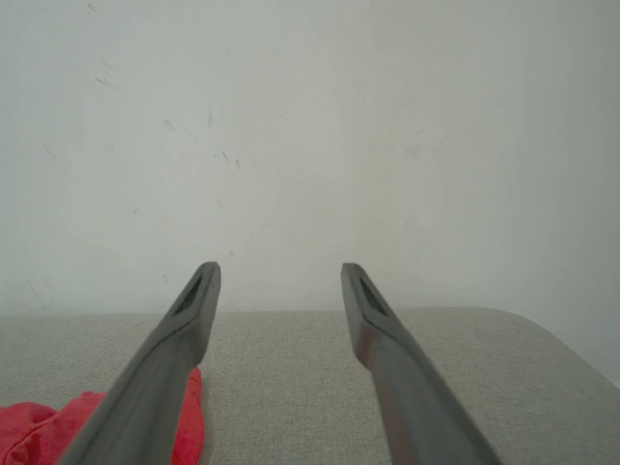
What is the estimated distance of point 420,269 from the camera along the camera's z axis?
1.811 ft

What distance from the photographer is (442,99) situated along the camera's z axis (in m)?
0.457

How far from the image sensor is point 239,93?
44.2 cm

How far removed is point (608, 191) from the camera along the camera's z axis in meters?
0.517

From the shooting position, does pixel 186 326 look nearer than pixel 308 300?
Yes

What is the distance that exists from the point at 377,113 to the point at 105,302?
22.30 inches

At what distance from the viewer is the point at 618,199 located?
0.524 metres

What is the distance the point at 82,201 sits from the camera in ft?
1.594

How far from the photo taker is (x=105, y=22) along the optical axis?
0.401 metres

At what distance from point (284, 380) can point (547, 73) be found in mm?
525

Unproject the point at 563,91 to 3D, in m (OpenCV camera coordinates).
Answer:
(0.353, -0.197, 0.460)

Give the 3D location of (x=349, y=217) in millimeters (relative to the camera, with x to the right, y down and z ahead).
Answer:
(61, -22, 514)

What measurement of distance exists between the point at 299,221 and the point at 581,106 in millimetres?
437

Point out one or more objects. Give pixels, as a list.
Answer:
- garment [32, 426]

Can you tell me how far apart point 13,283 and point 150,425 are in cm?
70.8

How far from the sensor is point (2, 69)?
1.346 feet

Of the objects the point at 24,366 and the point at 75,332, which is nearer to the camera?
the point at 24,366
